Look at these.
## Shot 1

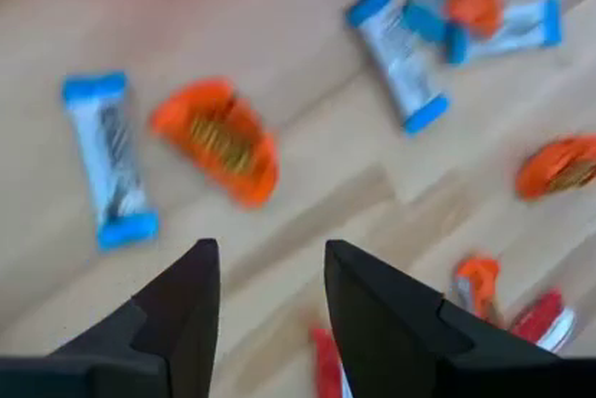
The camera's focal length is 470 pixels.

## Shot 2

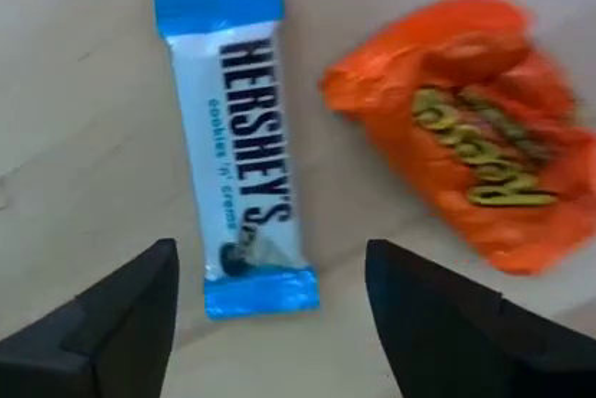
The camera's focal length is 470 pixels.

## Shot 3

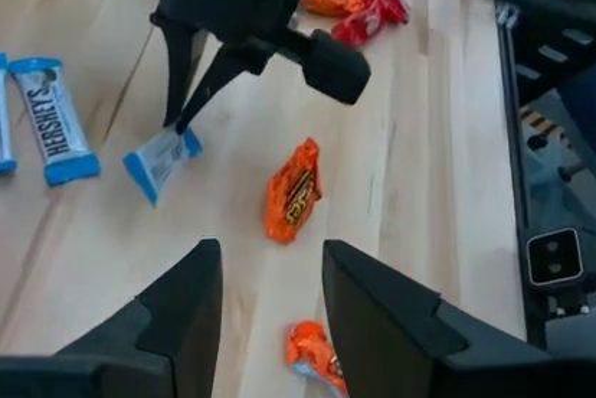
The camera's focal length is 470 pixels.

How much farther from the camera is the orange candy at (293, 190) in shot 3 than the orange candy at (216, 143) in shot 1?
2.3 inches
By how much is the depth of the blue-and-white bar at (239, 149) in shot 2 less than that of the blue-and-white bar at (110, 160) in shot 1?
5.2 inches
